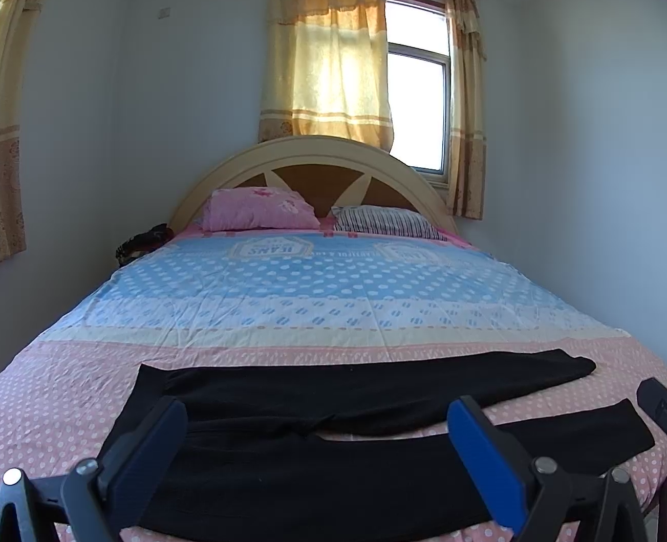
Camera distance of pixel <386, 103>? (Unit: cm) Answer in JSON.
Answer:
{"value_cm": 188.1}
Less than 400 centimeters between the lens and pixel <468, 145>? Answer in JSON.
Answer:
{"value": true}
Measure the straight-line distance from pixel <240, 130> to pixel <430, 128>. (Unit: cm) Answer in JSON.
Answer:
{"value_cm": 133.2}
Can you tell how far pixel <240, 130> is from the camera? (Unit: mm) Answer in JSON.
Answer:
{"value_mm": 1857}
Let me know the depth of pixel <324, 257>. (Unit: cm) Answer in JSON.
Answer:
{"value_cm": 117.1}
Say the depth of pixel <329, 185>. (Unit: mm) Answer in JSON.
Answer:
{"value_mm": 1965}
